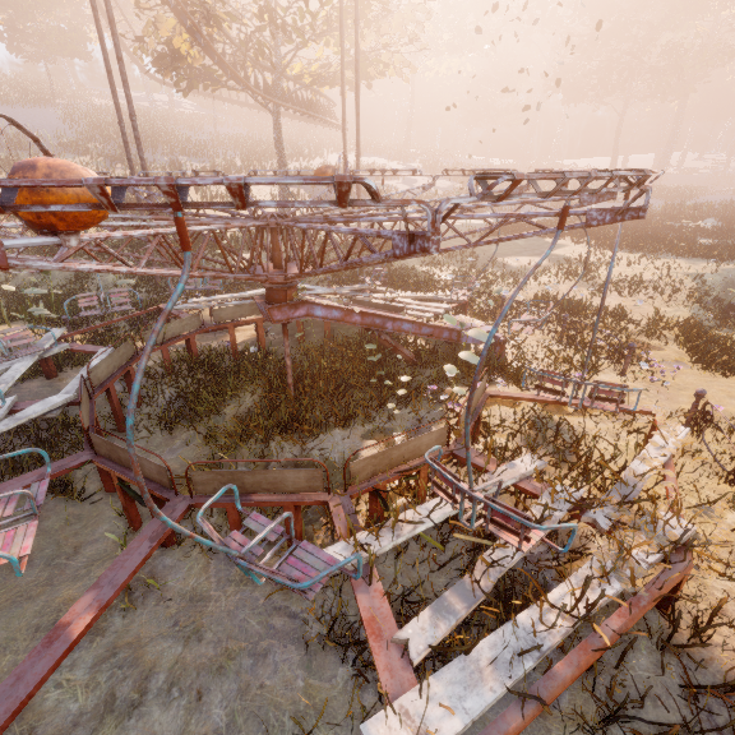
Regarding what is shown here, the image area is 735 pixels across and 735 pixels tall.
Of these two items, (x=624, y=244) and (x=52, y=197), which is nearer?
(x=52, y=197)

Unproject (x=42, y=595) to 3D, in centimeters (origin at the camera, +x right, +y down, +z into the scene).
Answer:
(-384, 269, 476)

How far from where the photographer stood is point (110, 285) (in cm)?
1593

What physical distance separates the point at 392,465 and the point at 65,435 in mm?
6650

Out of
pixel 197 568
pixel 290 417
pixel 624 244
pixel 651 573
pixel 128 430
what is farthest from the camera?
pixel 624 244

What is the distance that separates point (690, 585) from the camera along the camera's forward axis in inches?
175

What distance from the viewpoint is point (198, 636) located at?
13.2 ft

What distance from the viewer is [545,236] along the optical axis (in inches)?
864

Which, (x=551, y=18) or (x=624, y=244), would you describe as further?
(x=551, y=18)

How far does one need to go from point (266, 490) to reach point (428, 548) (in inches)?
81.1

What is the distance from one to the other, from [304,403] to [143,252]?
45.0 ft

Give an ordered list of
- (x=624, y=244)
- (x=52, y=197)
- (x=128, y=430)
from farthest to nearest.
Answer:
(x=624, y=244), (x=52, y=197), (x=128, y=430)

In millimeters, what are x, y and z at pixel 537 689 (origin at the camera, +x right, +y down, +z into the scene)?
(1208, 2288, 2874)

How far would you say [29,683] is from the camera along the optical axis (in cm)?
299

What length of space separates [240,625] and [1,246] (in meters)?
3.82

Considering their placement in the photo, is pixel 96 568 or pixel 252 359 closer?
pixel 96 568

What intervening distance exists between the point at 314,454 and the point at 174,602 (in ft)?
8.93

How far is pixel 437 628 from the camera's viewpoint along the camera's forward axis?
3284 mm

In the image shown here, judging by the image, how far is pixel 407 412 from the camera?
24.7ft

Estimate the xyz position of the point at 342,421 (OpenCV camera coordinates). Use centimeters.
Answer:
(-43, 95, 708)

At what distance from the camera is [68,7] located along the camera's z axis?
52284 millimetres

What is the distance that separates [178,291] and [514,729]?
3536 mm

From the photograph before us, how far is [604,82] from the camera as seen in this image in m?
45.3
